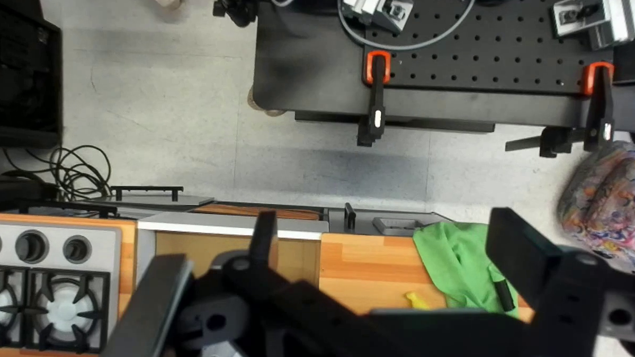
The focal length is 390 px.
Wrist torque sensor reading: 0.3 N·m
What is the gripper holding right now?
Nothing.
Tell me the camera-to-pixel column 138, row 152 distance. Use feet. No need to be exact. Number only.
4
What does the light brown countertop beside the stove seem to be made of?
The countertop seems to be made of wood.
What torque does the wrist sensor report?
The wrist sensor reports a torque of 0.3 N·m.
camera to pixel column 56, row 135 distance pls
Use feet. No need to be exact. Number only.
4
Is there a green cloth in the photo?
Yes, there is.
